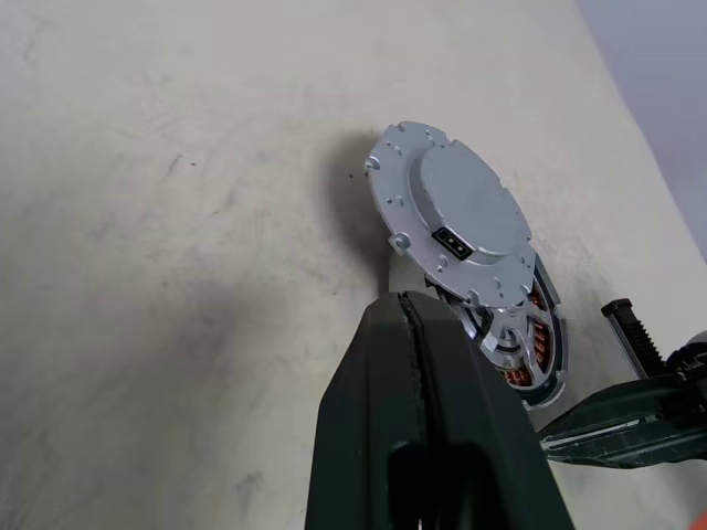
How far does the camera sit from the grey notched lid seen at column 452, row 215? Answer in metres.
I'd estimate 0.173 metres.
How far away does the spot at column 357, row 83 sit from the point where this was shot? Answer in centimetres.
It's roughly 24.4 centimetres from the lens.
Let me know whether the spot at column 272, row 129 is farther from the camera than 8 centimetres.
Yes.
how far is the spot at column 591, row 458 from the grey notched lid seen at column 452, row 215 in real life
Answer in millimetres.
Estimated: 111 millimetres.
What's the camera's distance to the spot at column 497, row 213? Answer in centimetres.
19.3 centimetres or so.
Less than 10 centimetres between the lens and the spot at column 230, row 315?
No.
